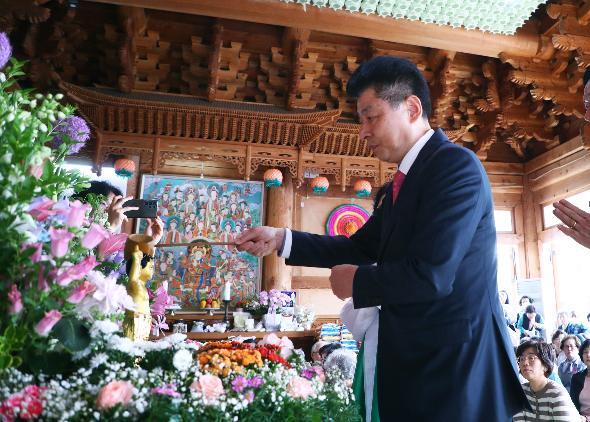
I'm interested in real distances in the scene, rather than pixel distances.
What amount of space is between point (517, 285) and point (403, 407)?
21.4ft

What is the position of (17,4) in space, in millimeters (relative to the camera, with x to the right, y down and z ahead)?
(-2449, -1817, 3920)

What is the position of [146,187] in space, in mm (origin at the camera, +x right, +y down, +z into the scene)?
(-1935, -301, 5781)

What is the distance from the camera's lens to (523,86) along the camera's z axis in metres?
5.88

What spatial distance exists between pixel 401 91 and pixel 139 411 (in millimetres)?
936

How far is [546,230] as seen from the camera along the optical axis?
6.57 meters

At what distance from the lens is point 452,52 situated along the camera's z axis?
5371 millimetres

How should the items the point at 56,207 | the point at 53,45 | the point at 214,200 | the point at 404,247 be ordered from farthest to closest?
the point at 214,200, the point at 53,45, the point at 404,247, the point at 56,207

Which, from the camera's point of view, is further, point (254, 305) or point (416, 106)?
point (254, 305)

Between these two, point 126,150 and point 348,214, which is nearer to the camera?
point 126,150

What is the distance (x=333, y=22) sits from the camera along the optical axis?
4223mm

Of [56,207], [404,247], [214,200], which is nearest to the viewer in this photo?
[56,207]

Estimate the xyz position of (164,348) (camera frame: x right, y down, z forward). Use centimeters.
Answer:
(-22, 23, 75)

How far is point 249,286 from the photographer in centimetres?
577

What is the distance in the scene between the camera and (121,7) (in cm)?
450

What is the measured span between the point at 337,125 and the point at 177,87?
2059mm

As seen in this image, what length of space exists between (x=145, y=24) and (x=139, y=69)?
0.55 meters

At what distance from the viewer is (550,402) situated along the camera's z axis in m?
2.35

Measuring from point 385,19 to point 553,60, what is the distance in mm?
2436

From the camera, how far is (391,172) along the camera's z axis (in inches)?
239

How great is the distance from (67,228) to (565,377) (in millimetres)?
4438

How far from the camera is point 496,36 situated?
181 inches

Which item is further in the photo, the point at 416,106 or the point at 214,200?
the point at 214,200
